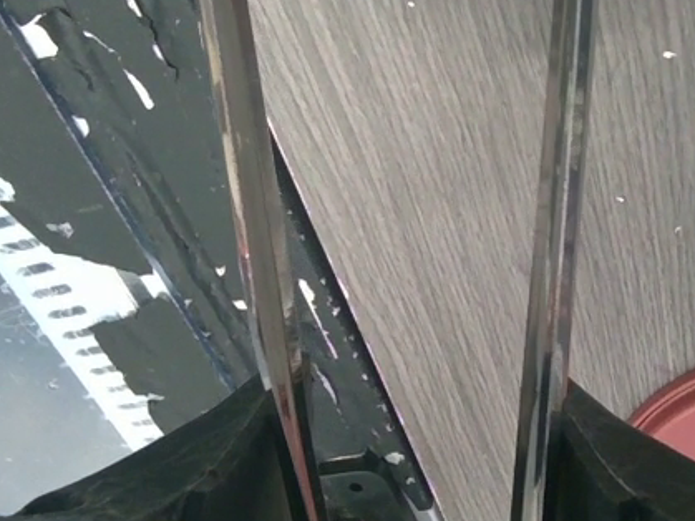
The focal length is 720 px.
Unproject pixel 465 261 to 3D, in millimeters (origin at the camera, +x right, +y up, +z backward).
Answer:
(44, 0, -260)

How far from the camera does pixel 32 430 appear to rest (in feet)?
1.168

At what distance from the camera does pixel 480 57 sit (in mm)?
219

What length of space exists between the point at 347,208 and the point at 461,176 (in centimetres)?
4.3

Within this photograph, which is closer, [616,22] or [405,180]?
[616,22]

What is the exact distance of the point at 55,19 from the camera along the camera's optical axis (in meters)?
0.239

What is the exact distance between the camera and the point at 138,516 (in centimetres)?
6.8

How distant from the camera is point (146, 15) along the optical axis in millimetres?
233

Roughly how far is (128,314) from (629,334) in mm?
199

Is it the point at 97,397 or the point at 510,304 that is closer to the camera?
the point at 510,304

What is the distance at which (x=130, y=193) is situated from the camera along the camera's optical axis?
0.889 ft

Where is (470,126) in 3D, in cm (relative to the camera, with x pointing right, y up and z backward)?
(4.0, 4.3, -23.1)

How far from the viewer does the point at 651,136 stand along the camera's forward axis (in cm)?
22.0

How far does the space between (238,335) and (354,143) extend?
0.333ft

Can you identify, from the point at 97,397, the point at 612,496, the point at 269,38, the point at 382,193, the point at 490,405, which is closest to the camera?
the point at 612,496

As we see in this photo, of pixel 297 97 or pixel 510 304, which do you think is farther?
pixel 510 304

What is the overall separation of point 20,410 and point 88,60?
0.183 meters

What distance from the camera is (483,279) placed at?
0.263 metres

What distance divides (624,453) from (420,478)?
25.5 cm

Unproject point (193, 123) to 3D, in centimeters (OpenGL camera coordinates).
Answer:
(-5.1, 4.6, -25.1)

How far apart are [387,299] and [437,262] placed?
2.6 centimetres

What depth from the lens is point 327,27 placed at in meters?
0.224

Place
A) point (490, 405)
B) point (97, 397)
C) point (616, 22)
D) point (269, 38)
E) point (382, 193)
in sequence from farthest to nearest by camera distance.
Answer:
point (97, 397), point (490, 405), point (382, 193), point (269, 38), point (616, 22)
